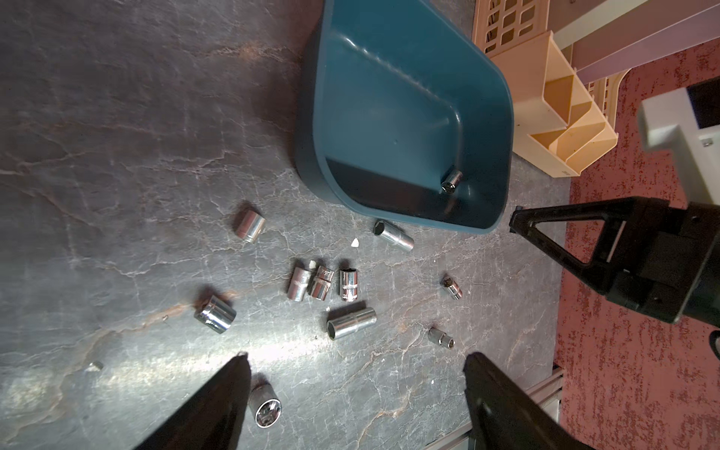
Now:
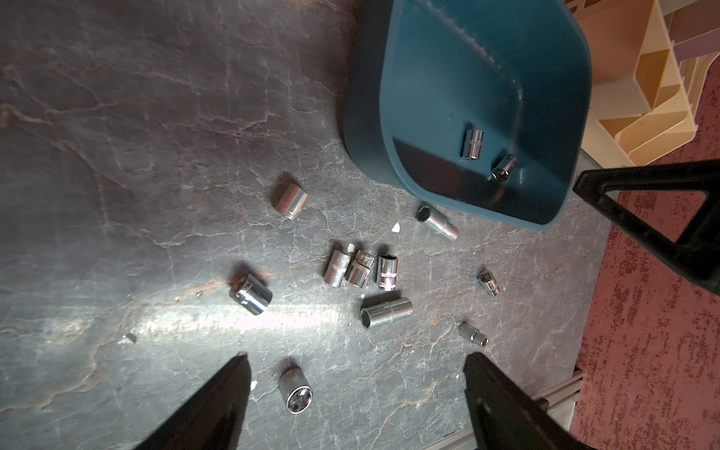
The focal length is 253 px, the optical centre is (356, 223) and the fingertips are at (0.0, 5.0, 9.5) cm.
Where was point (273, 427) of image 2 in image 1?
[246, 446]
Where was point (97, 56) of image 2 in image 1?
[66, 115]
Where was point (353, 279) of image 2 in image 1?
[316, 293]
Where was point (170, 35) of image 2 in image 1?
[132, 93]
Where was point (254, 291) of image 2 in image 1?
[218, 311]
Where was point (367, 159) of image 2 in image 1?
[317, 184]
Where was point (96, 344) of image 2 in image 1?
[63, 373]
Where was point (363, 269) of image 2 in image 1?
[324, 282]
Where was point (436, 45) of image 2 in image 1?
[376, 83]
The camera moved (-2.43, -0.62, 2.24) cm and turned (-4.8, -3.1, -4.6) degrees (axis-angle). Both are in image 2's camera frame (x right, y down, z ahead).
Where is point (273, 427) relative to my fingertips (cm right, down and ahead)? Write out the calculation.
In image 1: (246, 446)
Lens distortion: small
With the camera's turn undone = (246, 446) rotated by (4.8, 3.1, 4.6) degrees = (253, 399)
Shift in y = 399 − 427 = -28 px
Pixels from centre = 399 − 223 = 176 px
Depth = (focal length × move down − pixels from centre × move ahead) ÷ shift = (253 × (-0.62) − 176 × 2.24) ÷ (-28) = (-156.86 − 394.24) ÷ (-28) = -551.1 ÷ (-28) = 19.7 cm
Right of the camera ≈ -6.5 cm
Down from the camera ≈ 14.9 cm
Offset = (right, down, depth) − fingertips = (-6.5, 14.9, 19.7) − (0.0, 5.0, 9.5) = (-6.5, 9.9, 10.2) cm
Is that point where the fingertips would close? no
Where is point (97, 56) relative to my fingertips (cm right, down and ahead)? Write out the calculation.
In image 1: (66, 115)
Lens distortion: small, but non-square pixels can throw off triangulation
Estimated depth ≈ 11.7 cm
Right of the camera ≈ -12.0 cm
Down from the camera ≈ -7.3 cm
Offset = (right, down, depth) − fingertips = (-12.0, -7.3, 11.7) − (0.0, 5.0, 9.5) = (-12.0, -12.3, 2.2) cm
Is that point where the fingertips would close? no
